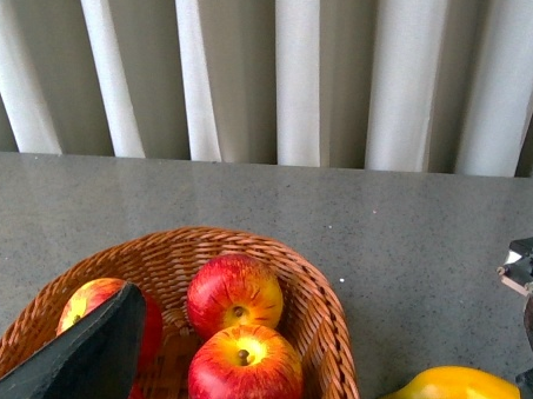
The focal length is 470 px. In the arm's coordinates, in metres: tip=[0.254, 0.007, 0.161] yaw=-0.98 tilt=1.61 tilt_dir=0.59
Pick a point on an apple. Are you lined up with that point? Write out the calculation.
Apple: pixel (245, 372)
Spot straight below the gripper: below the image
Offset right in the image ≈ -0.031 m
Offset up in the image ≈ 0.116 m
Image right, in the arm's axes = (cos(yaw), sin(yaw)) = (cos(-0.98), sin(-0.98)) = (0.557, -0.830)
Image up, in the arm's axes = (-sin(yaw), cos(yaw)) = (0.830, 0.557)
Move = offset right × image right + offset up × image up = -0.031 × (0.557, -0.830) + 0.116 × (0.830, 0.557) = (0.079, 0.090) m
Goal = tip + move = (0.254, 0.007) + (0.079, 0.090) = (0.333, 0.097) m
Length of the move = √(0.079² + 0.090²) = 0.120 m
Lined up (within 0.02 m)? 0.120 ≥ 0.02, so no
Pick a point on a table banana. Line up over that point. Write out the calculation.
Table banana: pixel (470, 398)
Spot straight below the gripper: below the image
Offset right in the image ≈ 0.122 m
Offset up in the image ≈ 0.144 m
Image right, in the arm's axes = (cos(yaw), sin(yaw)) = (cos(-0.98), sin(-0.98)) = (0.557, -0.830)
Image up, in the arm's axes = (-sin(yaw), cos(yaw)) = (0.830, 0.557)
Move = offset right × image right + offset up × image up = 0.122 × (0.557, -0.830) + 0.144 × (0.830, 0.557) = (0.187, -0.021) m
Goal = tip + move = (0.254, 0.007) + (0.187, -0.021) = (0.441, -0.014) m
Length of the move = √(0.187² + (-0.021)²) = 0.188 m
Lined up before moving (within 0.02 m)? 0.188 ≥ 0.02, so no
